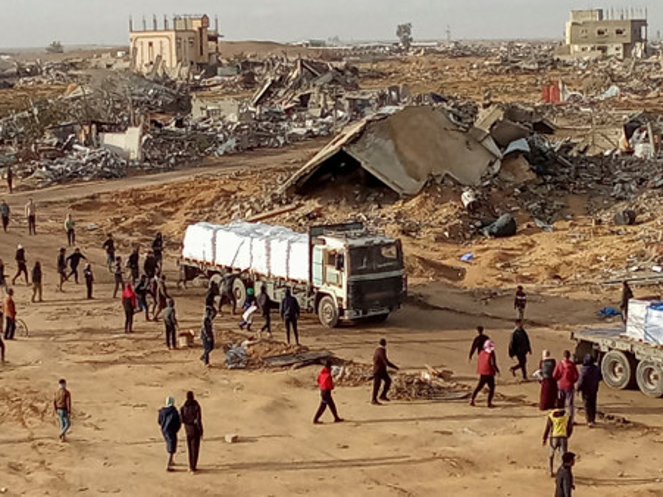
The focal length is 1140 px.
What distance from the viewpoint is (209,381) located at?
20.6m

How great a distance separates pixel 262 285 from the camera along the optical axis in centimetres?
2585

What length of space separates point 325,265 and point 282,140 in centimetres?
3537

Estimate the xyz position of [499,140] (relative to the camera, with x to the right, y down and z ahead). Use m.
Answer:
(5.84, -3.76, 39.86)

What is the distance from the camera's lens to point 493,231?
33835 mm

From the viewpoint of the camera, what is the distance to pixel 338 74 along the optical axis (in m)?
77.9

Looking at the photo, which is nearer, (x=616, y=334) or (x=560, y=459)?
(x=560, y=459)

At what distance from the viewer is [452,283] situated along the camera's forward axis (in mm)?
29260

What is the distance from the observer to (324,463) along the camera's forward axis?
16.3 metres

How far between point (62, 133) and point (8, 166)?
552cm

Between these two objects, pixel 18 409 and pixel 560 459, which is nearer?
pixel 560 459

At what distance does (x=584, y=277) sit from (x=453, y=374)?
9048 millimetres

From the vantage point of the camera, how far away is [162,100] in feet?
243

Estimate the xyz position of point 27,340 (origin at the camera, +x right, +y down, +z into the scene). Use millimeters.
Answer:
(-6381, 1927, 24012)

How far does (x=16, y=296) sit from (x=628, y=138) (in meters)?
26.6

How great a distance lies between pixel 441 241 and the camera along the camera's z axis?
33494 millimetres

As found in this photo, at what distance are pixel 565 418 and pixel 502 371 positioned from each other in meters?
5.80

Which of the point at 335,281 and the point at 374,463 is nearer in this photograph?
the point at 374,463

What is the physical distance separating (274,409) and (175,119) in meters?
46.6

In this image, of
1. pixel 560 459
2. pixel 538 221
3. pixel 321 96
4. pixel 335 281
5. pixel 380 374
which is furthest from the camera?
pixel 321 96

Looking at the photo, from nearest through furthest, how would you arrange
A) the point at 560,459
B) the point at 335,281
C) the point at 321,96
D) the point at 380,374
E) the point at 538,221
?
the point at 560,459 < the point at 380,374 < the point at 335,281 < the point at 538,221 < the point at 321,96

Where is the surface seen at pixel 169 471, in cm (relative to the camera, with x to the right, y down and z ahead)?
(-228, 314, 1615)

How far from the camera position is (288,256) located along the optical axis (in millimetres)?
25142
